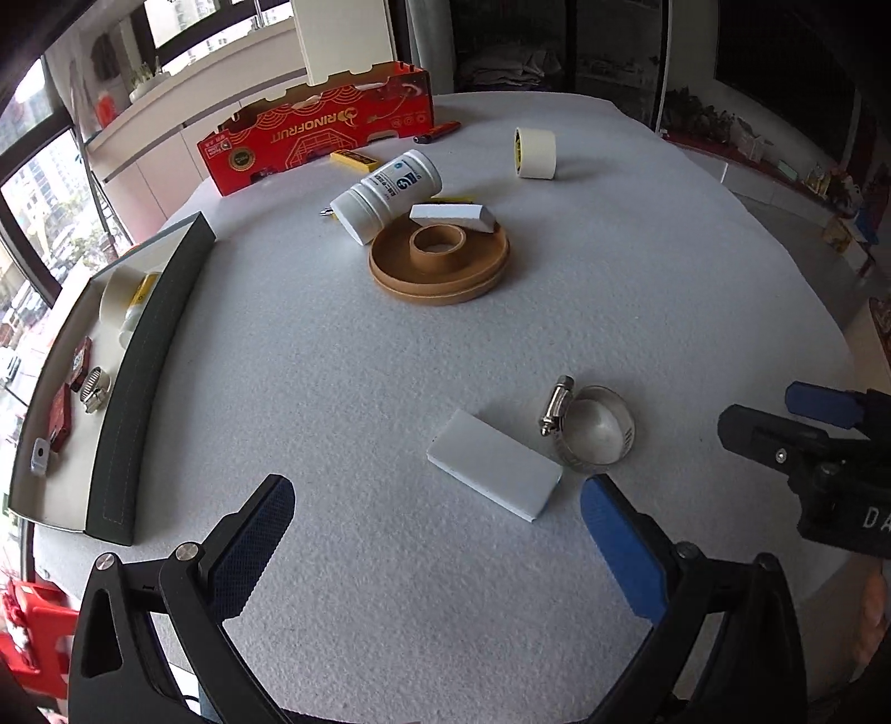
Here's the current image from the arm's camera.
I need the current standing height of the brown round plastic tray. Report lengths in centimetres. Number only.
1.7
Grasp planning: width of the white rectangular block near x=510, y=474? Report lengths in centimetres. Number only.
2.4
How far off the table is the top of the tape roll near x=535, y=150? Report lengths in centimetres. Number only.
4.5
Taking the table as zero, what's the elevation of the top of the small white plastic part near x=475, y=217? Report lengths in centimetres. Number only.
3.2
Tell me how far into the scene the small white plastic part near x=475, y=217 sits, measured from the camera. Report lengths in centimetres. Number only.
17.7
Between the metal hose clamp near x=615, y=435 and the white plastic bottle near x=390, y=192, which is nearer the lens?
metal hose clamp
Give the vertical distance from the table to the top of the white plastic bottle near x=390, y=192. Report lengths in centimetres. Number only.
4.7
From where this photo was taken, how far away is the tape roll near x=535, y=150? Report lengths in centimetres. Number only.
22.3
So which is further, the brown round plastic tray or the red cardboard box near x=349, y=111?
red cardboard box
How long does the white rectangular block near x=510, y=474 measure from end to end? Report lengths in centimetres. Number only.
4.9
